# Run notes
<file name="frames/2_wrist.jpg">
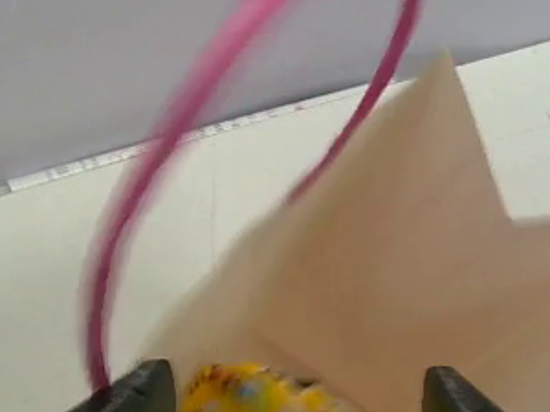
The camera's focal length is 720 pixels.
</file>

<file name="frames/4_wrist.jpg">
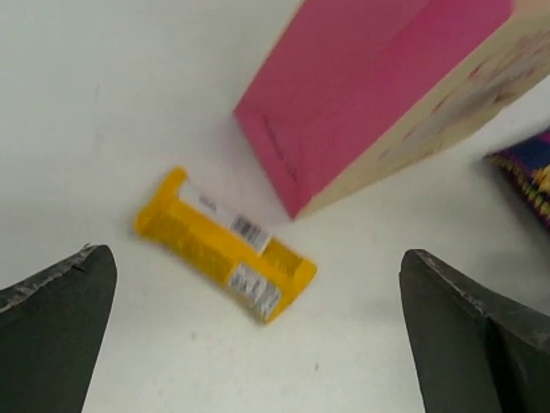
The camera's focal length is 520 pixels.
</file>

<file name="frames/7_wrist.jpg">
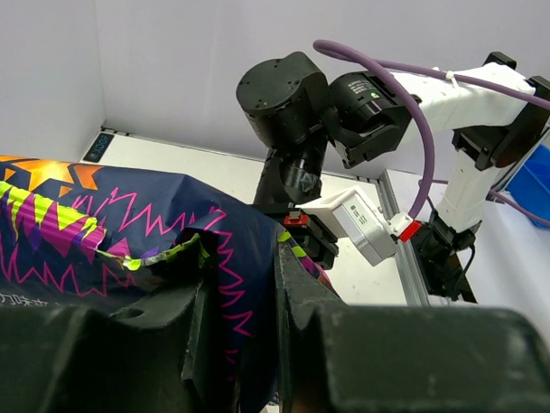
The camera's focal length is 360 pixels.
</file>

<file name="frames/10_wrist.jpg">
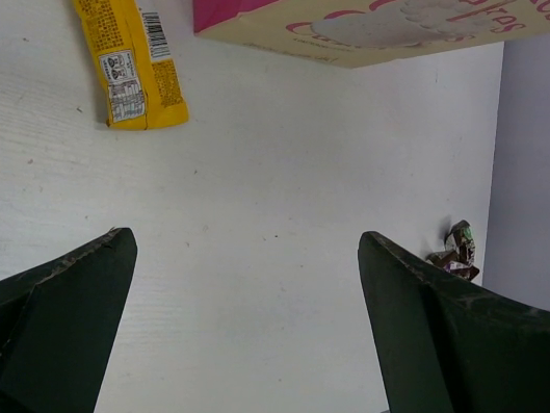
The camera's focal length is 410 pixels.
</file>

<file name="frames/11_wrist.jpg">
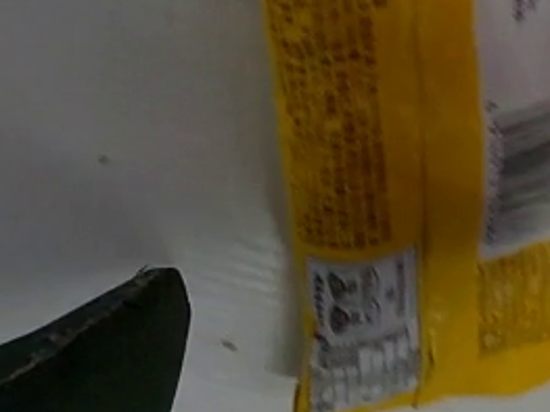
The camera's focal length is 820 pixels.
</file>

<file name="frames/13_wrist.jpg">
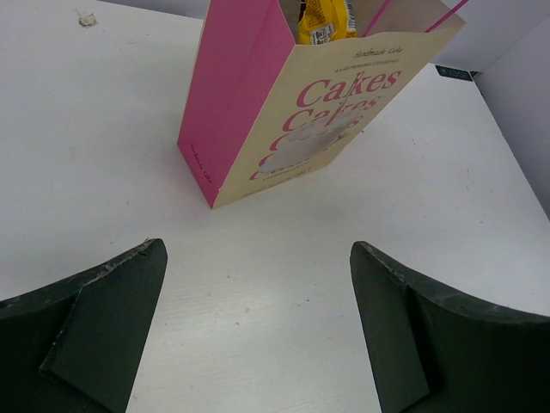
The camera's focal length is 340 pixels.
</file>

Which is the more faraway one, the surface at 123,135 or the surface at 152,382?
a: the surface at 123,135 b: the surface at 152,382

a: the surface at 123,135

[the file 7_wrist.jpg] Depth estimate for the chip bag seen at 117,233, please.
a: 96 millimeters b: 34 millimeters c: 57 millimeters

a: 96 millimeters

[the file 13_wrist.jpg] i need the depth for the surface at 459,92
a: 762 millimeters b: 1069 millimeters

a: 762 millimeters

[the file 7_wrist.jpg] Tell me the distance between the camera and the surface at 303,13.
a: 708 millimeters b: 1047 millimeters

a: 708 millimeters

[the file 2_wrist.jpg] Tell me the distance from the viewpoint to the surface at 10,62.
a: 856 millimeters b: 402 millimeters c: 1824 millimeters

b: 402 millimeters

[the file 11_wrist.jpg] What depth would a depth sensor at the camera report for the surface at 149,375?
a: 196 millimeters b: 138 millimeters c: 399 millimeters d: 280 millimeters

b: 138 millimeters

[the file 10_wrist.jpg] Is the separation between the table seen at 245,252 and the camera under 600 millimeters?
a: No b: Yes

b: Yes

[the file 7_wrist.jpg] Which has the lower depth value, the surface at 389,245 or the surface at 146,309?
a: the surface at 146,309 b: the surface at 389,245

a: the surface at 146,309

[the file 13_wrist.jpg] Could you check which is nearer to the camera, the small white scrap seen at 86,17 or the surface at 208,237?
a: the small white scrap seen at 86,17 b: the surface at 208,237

b: the surface at 208,237

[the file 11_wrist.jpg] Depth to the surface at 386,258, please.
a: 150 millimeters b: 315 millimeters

a: 150 millimeters

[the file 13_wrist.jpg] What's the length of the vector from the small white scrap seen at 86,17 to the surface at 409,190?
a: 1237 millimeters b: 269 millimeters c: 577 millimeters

c: 577 millimeters

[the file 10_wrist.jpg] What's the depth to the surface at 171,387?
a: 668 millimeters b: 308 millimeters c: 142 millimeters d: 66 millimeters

b: 308 millimeters

